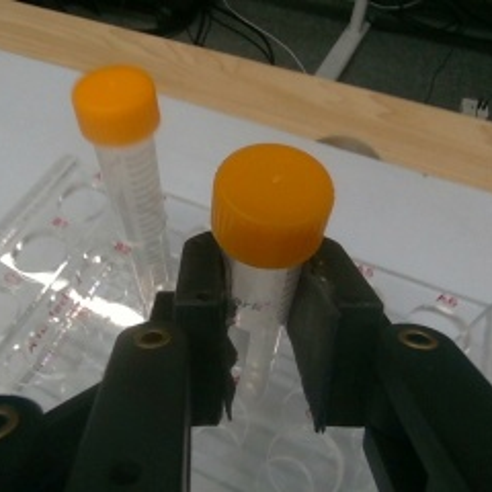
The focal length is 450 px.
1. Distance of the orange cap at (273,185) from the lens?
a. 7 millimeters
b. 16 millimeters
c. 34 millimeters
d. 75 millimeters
d
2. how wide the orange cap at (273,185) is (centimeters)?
2.0 centimeters
